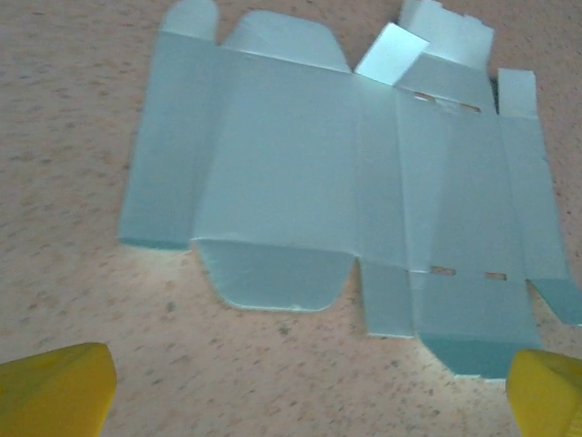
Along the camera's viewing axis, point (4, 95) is 22.8 centimeters out.
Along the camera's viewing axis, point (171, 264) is 22.3 centimeters out.
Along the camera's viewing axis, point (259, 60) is 28.8 centimeters out.
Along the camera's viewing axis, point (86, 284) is 20.8 centimeters out.
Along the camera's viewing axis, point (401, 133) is 30.3 centimeters out.
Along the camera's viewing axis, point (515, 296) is 28.3 centimeters out.
